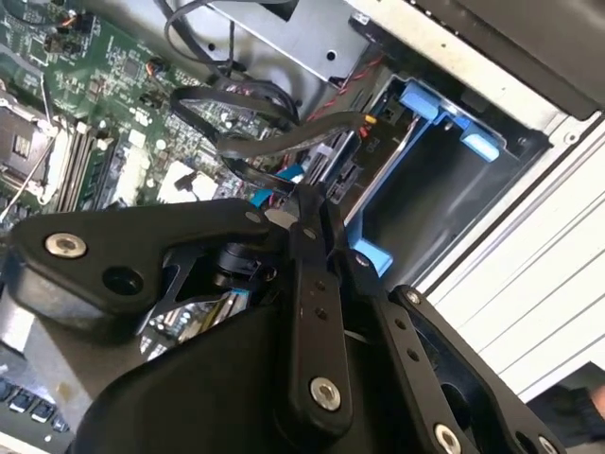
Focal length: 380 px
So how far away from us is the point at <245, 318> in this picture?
About 8.4 centimeters.
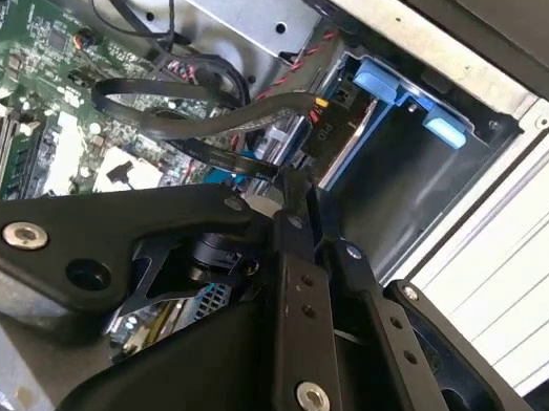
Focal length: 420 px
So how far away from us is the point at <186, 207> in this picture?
About 10.1 centimeters.
